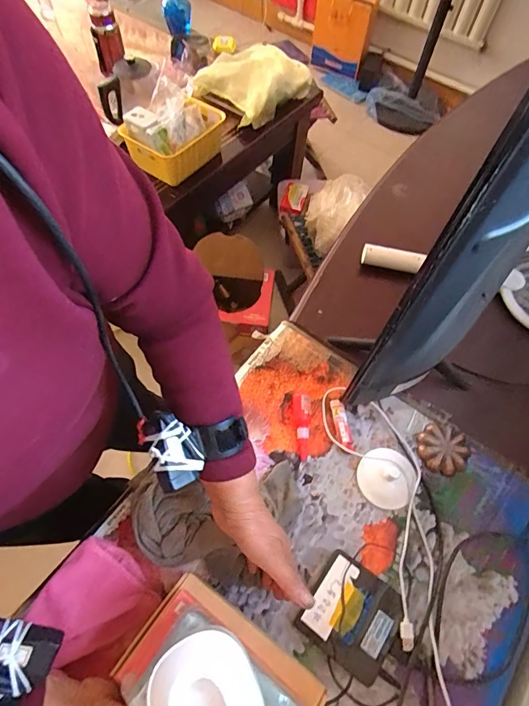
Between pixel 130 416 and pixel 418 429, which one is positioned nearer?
pixel 418 429

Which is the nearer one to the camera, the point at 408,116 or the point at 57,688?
the point at 57,688

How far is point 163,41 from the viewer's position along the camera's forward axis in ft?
5.409

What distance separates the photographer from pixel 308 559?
0.532m

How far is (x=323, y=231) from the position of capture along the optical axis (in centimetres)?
127.1

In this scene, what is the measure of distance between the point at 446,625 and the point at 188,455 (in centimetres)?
38.9

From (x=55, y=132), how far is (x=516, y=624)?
67.0 cm

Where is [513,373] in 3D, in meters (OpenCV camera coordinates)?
(0.407, 0.033, 0.667)

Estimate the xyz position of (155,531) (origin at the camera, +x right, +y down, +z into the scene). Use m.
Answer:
(-0.126, 0.206, 0.472)

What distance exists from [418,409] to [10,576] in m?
0.678

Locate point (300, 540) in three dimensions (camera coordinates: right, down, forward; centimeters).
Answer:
(4.8, 25.0, 54.4)

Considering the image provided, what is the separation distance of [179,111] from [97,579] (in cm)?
113.4

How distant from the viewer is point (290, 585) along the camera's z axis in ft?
1.285

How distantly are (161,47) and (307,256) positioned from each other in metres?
1.139

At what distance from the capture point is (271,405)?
616 millimetres

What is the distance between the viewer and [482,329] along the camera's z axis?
2.291 feet

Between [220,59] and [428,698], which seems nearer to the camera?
[428,698]

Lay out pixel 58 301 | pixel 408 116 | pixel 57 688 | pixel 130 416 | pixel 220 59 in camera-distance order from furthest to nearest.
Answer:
1. pixel 408 116
2. pixel 220 59
3. pixel 130 416
4. pixel 57 688
5. pixel 58 301

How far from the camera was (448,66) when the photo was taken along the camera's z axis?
2.169 m

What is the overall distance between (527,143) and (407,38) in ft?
8.462

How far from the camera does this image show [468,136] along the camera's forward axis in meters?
0.921

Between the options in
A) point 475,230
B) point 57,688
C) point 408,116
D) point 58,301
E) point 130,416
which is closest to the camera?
point 58,301

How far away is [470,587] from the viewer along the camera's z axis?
1.690 feet
